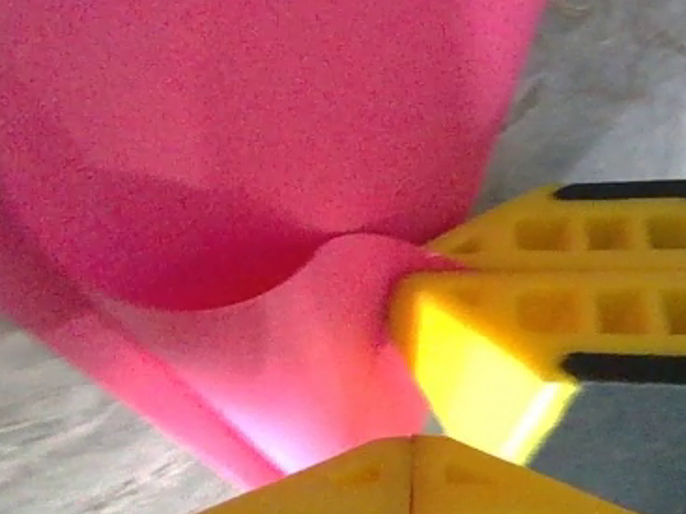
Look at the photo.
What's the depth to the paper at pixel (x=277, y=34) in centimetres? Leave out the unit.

9.8

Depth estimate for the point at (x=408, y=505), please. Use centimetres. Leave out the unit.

7.3

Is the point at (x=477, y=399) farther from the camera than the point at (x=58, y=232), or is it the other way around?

point at (x=477, y=399)

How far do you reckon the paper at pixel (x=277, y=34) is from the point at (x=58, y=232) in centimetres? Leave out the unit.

3.8

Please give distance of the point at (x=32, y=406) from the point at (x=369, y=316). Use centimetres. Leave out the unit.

5.9

